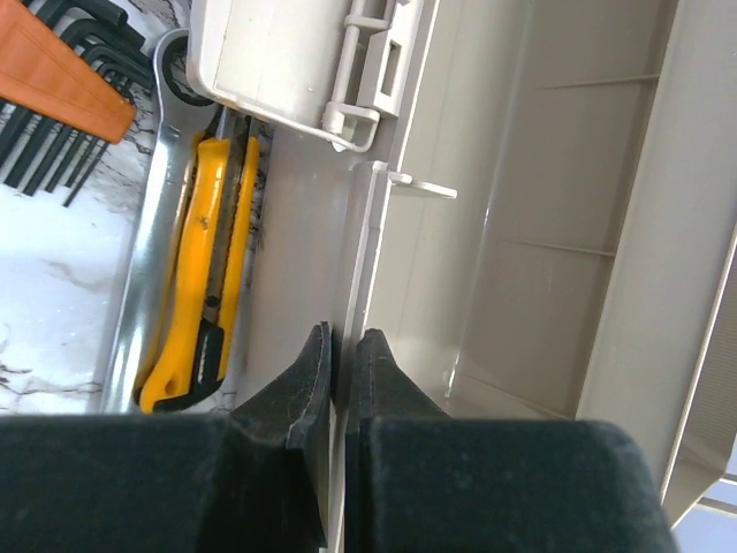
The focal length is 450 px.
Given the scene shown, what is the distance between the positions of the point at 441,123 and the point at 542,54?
0.084 m

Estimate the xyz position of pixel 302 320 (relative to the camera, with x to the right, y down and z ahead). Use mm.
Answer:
(-27, 15, 174)

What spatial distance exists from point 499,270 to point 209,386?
18.5 centimetres

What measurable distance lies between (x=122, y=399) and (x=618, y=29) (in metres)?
0.317

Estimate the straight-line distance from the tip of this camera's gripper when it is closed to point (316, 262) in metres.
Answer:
0.034

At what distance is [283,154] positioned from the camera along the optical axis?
0.198m

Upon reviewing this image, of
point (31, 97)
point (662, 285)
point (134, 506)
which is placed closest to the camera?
point (134, 506)

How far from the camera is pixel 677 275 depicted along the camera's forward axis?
20.0 centimetres

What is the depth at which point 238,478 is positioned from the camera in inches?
1.44

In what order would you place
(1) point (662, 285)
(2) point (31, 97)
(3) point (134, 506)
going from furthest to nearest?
1. (1) point (662, 285)
2. (2) point (31, 97)
3. (3) point (134, 506)

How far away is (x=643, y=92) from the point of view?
23.7 cm

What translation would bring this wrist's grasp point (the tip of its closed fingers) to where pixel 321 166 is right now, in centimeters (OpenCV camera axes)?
(-1.2, -6.1, 1.5)

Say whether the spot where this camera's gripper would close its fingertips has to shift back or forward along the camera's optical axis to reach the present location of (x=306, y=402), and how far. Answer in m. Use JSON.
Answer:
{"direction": "back", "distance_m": 0.064}

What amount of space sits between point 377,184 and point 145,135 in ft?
0.368

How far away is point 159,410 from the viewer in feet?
0.626

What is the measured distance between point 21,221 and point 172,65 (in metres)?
0.082

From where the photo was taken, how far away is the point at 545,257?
26.8 centimetres

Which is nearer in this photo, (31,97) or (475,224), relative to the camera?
(31,97)

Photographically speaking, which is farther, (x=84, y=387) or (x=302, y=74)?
(x=84, y=387)

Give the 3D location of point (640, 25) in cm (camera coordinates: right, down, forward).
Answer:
(14.6, -13.8, 24.1)

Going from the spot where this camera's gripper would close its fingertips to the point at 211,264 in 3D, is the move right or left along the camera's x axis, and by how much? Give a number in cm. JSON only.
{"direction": "left", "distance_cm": 6.4}

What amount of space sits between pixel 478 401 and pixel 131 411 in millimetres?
200

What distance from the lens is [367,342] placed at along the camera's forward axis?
12.3 centimetres

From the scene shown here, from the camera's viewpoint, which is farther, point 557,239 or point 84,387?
point 557,239

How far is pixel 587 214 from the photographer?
0.253 metres

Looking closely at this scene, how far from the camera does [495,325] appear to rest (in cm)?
28.8

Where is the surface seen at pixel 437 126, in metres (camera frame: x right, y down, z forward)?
(0.038, -0.090, 0.260)
